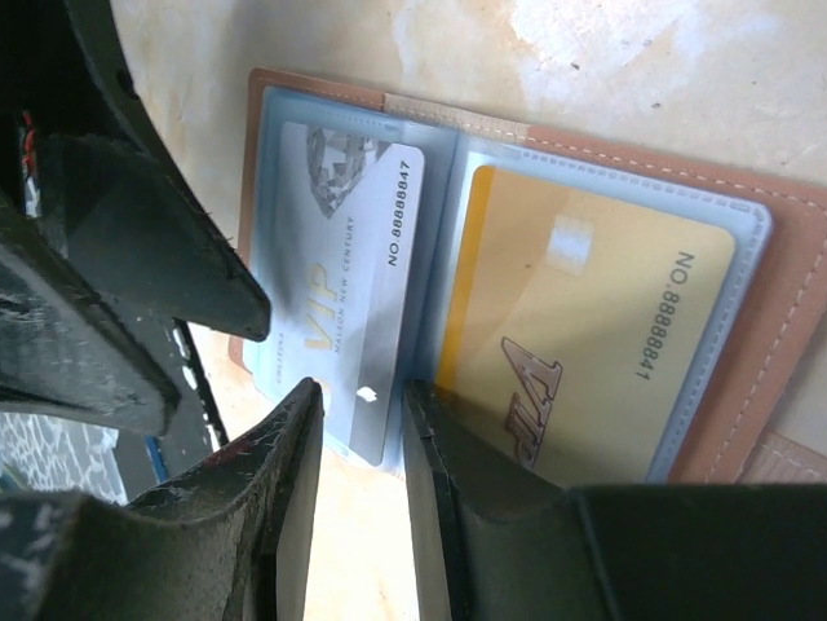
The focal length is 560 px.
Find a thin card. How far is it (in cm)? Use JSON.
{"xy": [589, 272], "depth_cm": 11.4}
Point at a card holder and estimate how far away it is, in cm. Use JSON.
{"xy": [818, 223], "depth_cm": 8.9}
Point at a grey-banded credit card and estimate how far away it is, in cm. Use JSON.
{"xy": [335, 220], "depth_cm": 15.0}
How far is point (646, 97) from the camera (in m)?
0.103
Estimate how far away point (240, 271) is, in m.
0.160
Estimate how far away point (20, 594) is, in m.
0.030
